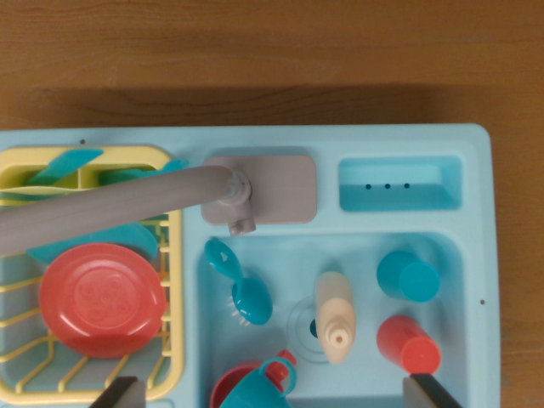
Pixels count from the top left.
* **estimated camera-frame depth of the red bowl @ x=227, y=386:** 0.398m
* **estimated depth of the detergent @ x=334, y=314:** 0.363m
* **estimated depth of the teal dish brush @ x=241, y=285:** 0.411m
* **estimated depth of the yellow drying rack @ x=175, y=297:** 0.377m
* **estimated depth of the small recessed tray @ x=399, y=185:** 0.430m
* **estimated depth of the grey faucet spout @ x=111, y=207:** 0.206m
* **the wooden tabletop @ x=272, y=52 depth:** 0.486m
